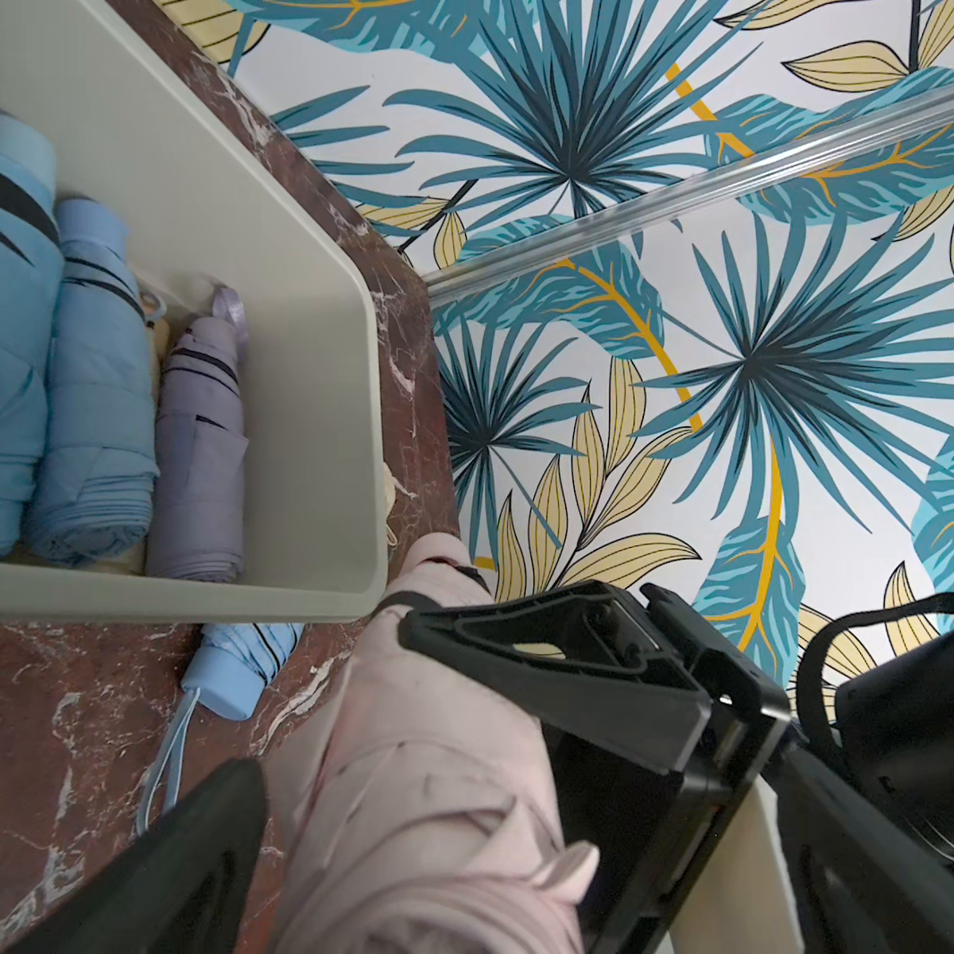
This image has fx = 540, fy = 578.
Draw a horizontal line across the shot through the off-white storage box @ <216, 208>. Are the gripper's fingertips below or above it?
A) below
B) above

A)

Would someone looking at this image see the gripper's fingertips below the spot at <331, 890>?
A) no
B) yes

A)

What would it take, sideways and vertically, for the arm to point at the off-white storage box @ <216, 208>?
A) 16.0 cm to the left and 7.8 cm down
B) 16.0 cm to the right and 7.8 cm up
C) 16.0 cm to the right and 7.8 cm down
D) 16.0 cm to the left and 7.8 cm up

D)

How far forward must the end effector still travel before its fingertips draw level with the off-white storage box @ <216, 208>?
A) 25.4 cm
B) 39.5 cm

A)

